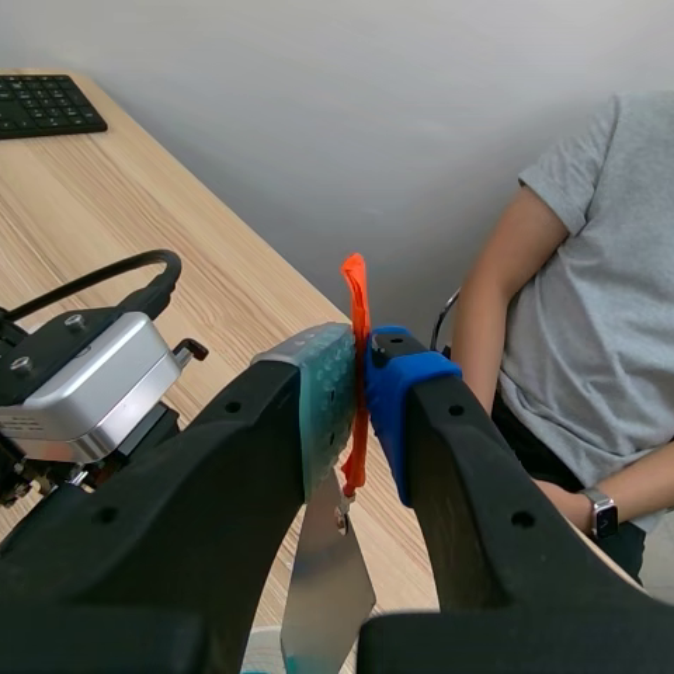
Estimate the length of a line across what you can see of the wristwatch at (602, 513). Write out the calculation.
True size: about 6.2 cm
Endpoints: (597, 490), (607, 537)
Apparent size = sqrt((607 - 597)^2 + (537 - 490)^2) = 48 px
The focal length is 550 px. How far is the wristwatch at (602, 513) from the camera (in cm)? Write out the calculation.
Depth = focal length * true size / apparent size = 550 * 6.2 / 48 = 71.0 cm
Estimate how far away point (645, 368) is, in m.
0.747
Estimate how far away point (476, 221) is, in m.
1.020
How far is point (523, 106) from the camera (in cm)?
87.5
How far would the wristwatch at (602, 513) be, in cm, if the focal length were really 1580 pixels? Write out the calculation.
Depth = focal length * true size / apparent size = 1580 * 6.2 / 48 = 204.1 cm
